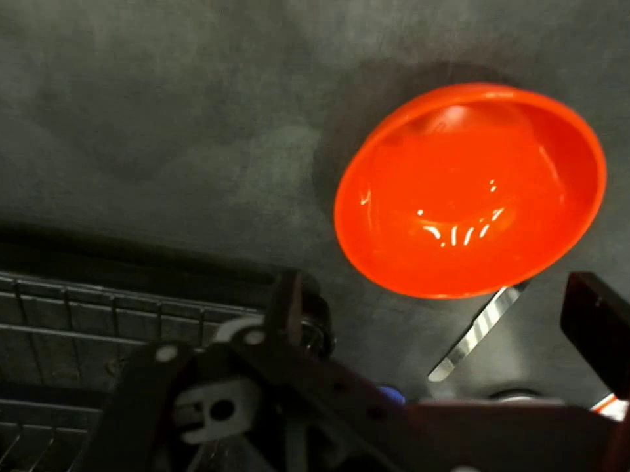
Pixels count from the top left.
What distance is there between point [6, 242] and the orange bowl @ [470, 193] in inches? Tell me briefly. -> A straight line from point [6, 242] to the orange bowl @ [470, 193] would be 11.9 inches long.
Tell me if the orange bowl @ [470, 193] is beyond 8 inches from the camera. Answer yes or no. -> yes
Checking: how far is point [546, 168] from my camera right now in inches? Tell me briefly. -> The z-distance from the camera to point [546, 168] is 10.6 inches.
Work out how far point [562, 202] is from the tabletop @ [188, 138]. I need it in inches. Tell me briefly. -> Taking depth into account, point [562, 202] and the tabletop @ [188, 138] are 8.7 inches apart.
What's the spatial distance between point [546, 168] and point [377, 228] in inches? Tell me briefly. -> The direct distance between point [546, 168] and point [377, 228] works out to 4.1 inches.
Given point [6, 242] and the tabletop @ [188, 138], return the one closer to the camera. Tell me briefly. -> Of point [6, 242] and the tabletop @ [188, 138], the lower depth value goes to the tabletop @ [188, 138].
